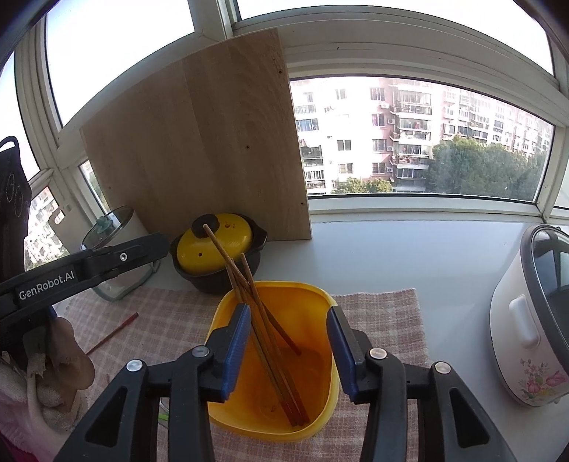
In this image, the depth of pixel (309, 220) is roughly 17 in.
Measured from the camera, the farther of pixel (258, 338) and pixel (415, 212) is pixel (415, 212).
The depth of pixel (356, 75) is 13 in.
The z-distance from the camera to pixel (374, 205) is 19 in.
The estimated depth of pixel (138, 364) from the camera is 2 in.
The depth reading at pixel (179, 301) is 16 in.
